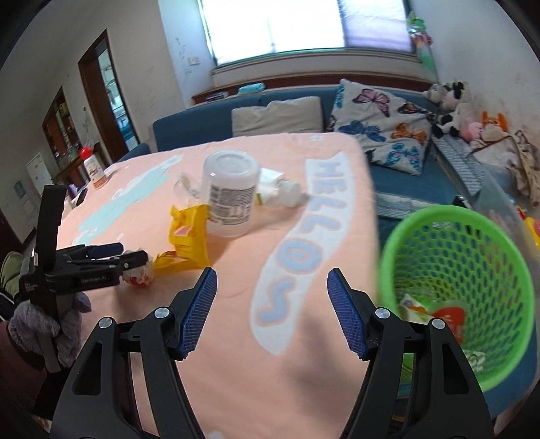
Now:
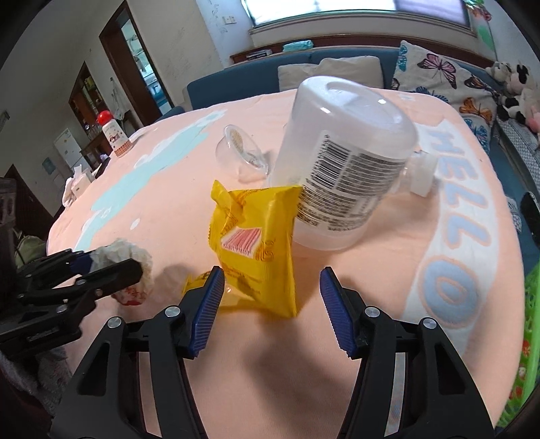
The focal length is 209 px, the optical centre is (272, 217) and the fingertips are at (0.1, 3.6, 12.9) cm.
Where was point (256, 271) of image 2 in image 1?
[188, 242]
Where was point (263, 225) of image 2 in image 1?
[191, 222]
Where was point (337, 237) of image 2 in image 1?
[230, 229]
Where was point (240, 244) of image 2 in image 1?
[182, 232]
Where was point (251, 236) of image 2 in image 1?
[187, 228]
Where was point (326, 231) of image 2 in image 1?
[222, 225]
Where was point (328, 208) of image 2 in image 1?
[219, 213]
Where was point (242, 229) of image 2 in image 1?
[184, 226]
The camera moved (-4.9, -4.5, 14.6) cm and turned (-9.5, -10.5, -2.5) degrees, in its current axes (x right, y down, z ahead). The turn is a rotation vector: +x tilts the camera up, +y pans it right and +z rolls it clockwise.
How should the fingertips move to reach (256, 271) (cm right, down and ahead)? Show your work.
Match in image 1: (188, 242)
Lens distortion: small
With the camera's turn undone = (188, 242) rotated by (9.5, 10.5, 2.5) degrees = (230, 204)
Disparity in y = 204 - 271 = -67 px
Pixels from centre = 204 - 217 = -13 px
Depth = (focal length × move down - pixels from centre × move ahead) / disparity = (209 × (-4.5) - (-13) × 14.6) / (-67) = (-940.5 - (-189.8)) / (-67) = -750.7 / (-67) = 11.2 cm
Right of the camera = (x - centre x) × depth / focal length = (256 - 272) × 11.2 / 209 = -0.9 cm
Down from the camera = (y - centre y) × depth / focal length = (271 - 217) × 11.2 / 209 = 2.9 cm
From the fingertips = (right, down, depth) - fingertips = (-0.9, 2.9, 11.2) - (0.1, 3.6, 12.9) = (-1.0, -0.7, -1.7) cm
Between the fingers? maybe
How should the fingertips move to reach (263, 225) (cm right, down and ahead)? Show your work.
Match in image 1: (191, 222)
Lens distortion: small
With the camera's turn undone = (191, 222) rotated by (9.5, 10.5, 2.5) degrees = (233, 185)
Disparity in y = 185 - 225 = -40 px
Pixels from centre = 185 - 217 = -32 px
Depth = (focal length × move down - pixels from centre × move ahead) / disparity = (209 × (-4.5) - (-32) × 14.6) / (-40) = (-940.5 - (-467.2)) / (-40) = -473.3 / (-40) = 11.8 cm
Right of the camera = (x - centre x) × depth / focal length = (263 - 272) × 11.8 / 209 = -0.5 cm
Down from the camera = (y - centre y) × depth / focal length = (225 - 217) × 11.8 / 209 = 0.5 cm
From the fingertips = (right, down, depth) - fingertips = (-0.5, 0.5, 11.8) - (0.1, 3.6, 12.9) = (-0.6, -3.1, -1.1) cm
Between the fingers? no
